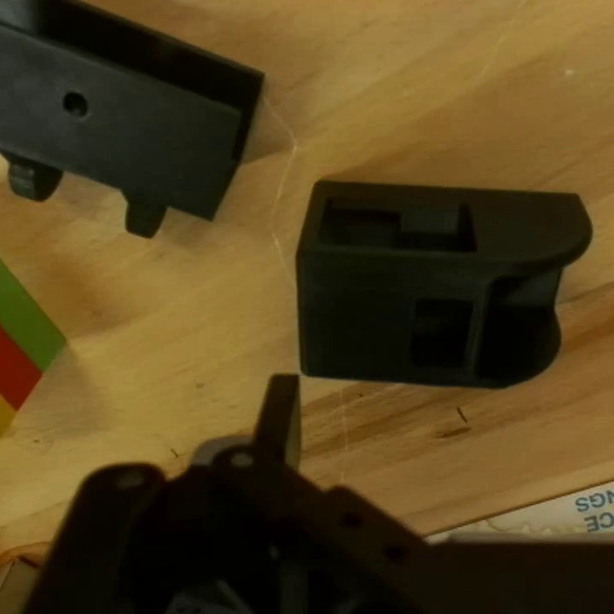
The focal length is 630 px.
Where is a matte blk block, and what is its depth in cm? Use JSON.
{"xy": [430, 263], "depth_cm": 15.6}
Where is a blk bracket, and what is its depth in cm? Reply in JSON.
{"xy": [100, 101], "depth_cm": 15.0}
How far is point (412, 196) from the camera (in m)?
0.185
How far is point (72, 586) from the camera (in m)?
0.084
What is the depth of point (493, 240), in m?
0.163
